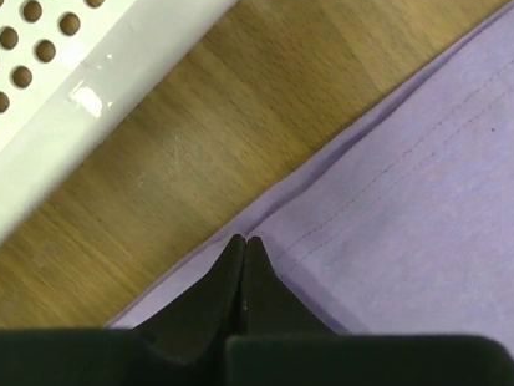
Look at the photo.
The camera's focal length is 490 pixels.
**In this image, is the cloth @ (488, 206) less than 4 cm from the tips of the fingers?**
No.

